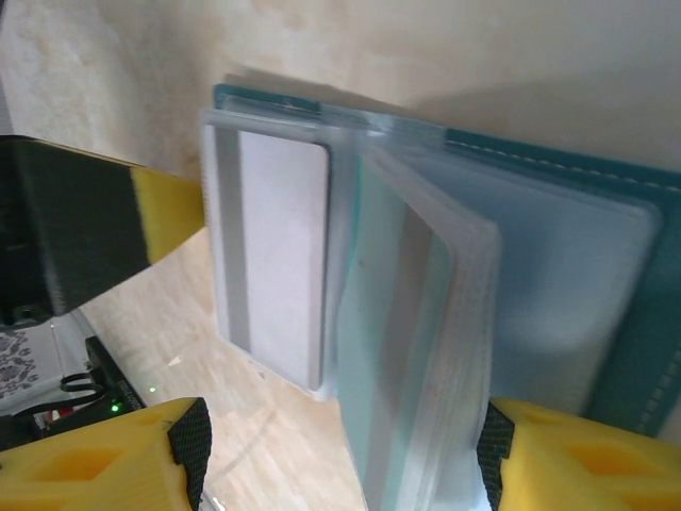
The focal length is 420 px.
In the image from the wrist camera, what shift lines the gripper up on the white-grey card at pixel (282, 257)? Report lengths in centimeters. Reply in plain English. It needs 2 cm left and 1 cm up.
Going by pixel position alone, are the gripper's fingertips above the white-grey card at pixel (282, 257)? No.
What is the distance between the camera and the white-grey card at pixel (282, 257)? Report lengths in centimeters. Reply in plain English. The depth is 14 cm.
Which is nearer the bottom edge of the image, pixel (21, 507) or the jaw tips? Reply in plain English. Pixel (21, 507) is closer to the bottom edge than the jaw tips.
